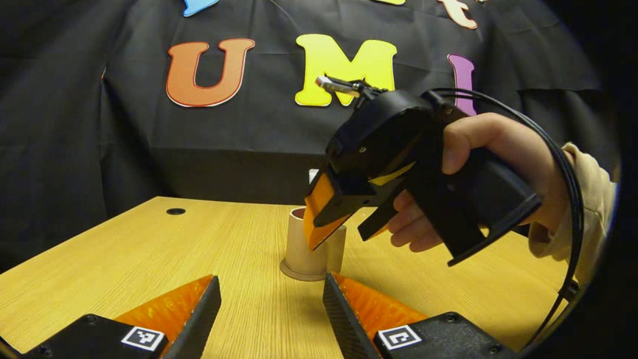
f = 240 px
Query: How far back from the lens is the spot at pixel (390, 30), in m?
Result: ~0.69 meters.
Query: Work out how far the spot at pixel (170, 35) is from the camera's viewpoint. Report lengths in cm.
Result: ~55 centimeters.
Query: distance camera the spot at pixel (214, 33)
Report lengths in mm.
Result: ~595 millimeters.
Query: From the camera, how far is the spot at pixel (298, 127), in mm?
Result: ~679 millimeters.
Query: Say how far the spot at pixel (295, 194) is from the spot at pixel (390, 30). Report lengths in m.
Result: ~0.77 meters.
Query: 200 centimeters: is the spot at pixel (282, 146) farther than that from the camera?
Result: No.
